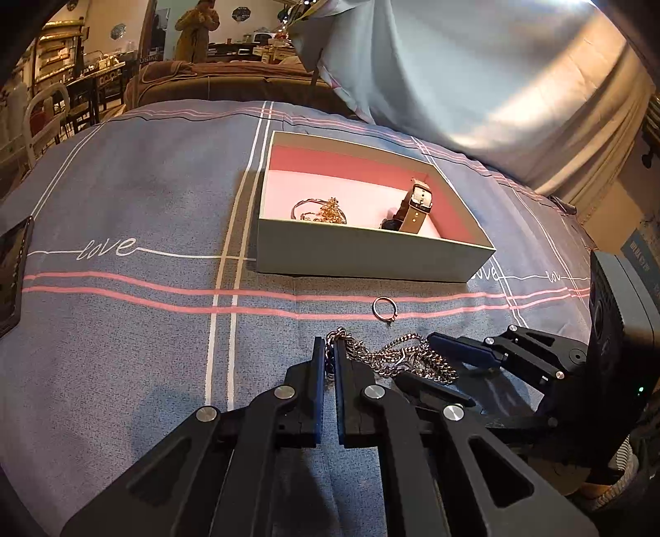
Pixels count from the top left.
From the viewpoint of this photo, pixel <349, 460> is 0.110 m away.
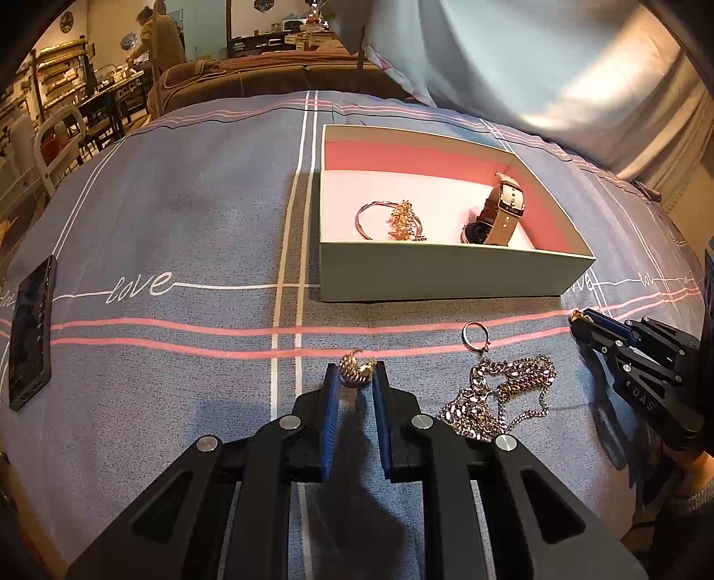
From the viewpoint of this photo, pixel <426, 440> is 0.070 m away.
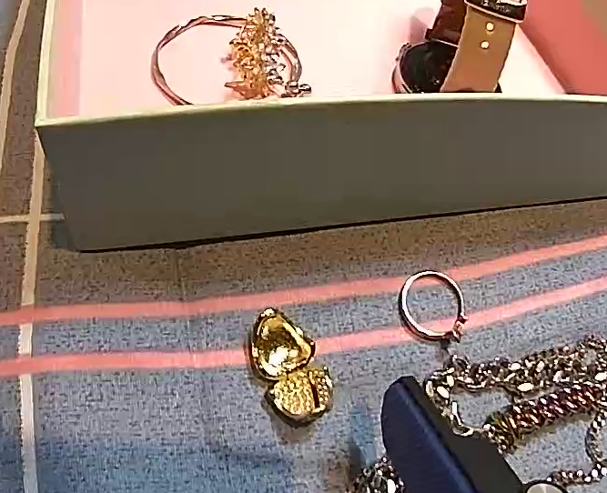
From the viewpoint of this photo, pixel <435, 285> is 0.156 m away.
